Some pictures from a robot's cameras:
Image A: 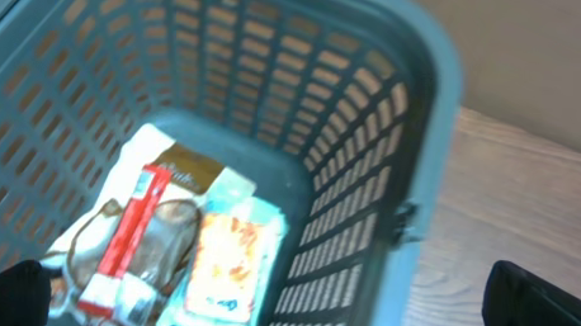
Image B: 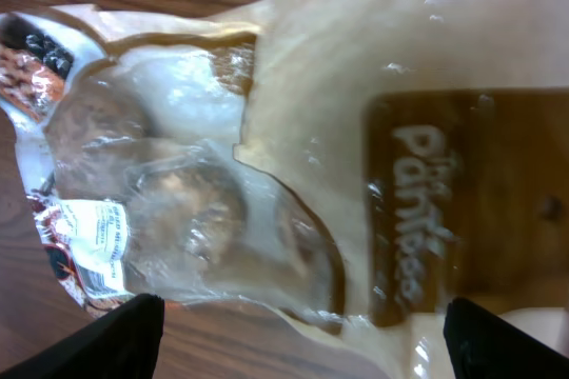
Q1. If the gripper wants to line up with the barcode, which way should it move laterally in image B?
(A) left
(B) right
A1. A

